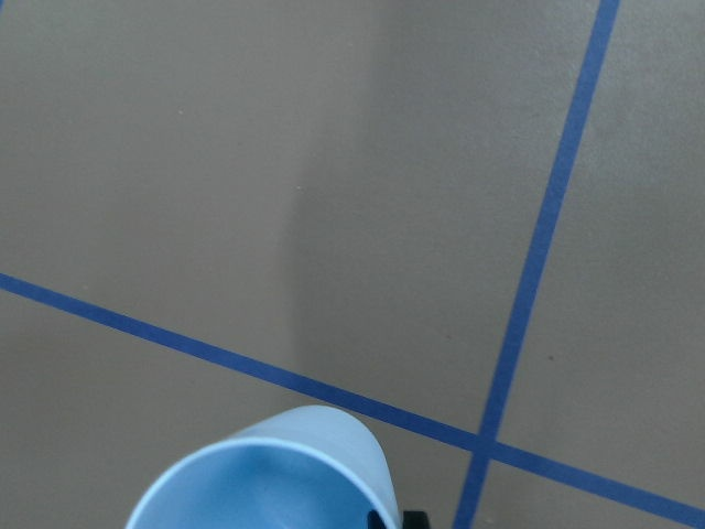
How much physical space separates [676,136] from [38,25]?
0.404 meters

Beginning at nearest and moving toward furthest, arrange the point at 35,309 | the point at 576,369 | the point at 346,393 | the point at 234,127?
the point at 576,369 → the point at 346,393 → the point at 234,127 → the point at 35,309

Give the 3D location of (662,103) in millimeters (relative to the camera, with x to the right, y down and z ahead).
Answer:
(163, -84, 266)

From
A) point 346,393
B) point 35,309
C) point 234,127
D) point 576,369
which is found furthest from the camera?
point 35,309

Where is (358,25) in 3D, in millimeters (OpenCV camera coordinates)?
(3, -140, 301)

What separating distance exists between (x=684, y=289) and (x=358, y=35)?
0.226m

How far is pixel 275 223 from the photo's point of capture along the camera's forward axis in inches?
11.98

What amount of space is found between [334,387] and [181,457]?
10.7cm

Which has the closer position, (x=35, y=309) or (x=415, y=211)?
(x=415, y=211)

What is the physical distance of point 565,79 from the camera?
0.276m

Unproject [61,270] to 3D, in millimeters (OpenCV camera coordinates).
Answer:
(-191, 5, 332)

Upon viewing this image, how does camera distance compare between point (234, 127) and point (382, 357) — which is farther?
point (234, 127)

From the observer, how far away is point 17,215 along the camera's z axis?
13.41 inches

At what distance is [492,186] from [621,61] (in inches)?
3.71

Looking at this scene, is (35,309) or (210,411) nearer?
(210,411)

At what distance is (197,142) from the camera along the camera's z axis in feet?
1.040

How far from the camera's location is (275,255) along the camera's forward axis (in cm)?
30.3

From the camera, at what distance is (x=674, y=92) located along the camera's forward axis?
10.44 inches

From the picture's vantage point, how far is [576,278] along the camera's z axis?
0.885ft

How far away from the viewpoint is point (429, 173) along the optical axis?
0.288 meters

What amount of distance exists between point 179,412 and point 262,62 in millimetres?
220

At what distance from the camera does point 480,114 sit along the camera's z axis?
284 millimetres

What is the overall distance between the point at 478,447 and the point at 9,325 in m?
0.309
